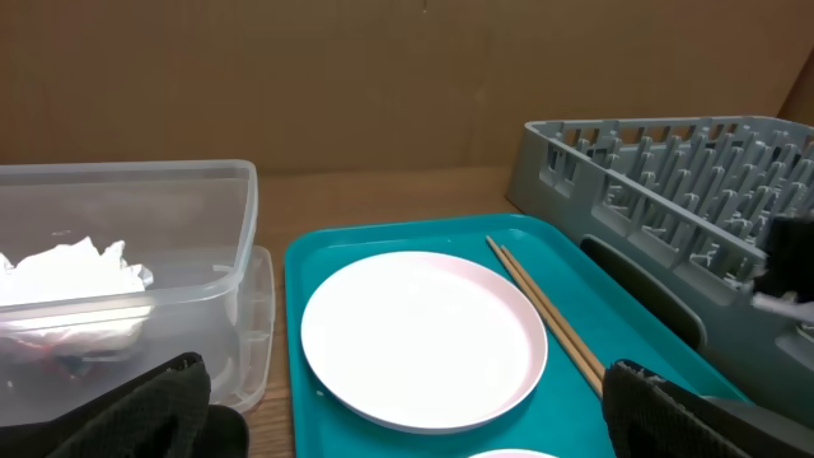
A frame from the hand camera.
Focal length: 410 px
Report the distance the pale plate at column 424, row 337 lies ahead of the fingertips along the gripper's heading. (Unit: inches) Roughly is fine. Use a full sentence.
Depth-wise, along the approach, the pale plate at column 424, row 337 lies in front of the fingers by 7 in.
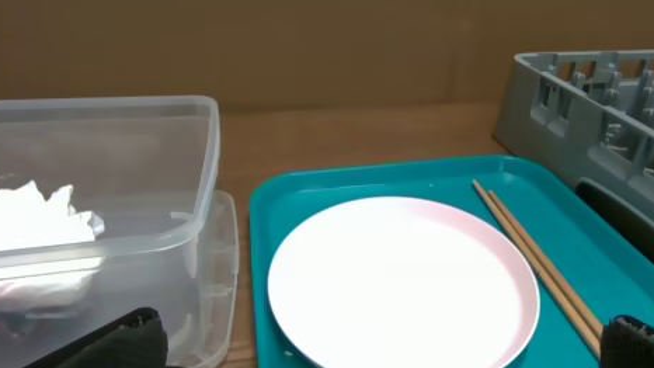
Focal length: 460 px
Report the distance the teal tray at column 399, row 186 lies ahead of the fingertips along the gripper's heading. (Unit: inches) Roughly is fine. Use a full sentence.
Depth-wise, along the approach, the teal tray at column 399, row 186 lies in front of the fingers by 13 in.
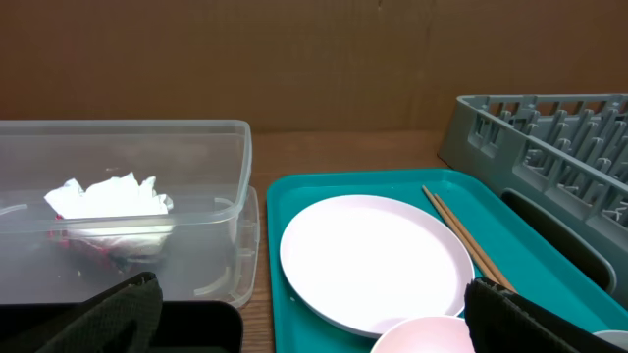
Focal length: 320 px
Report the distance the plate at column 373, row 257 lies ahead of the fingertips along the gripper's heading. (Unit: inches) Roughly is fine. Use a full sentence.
Depth-wise, along the approach, the plate at column 373, row 257 lies in front of the fingers by 7 in.
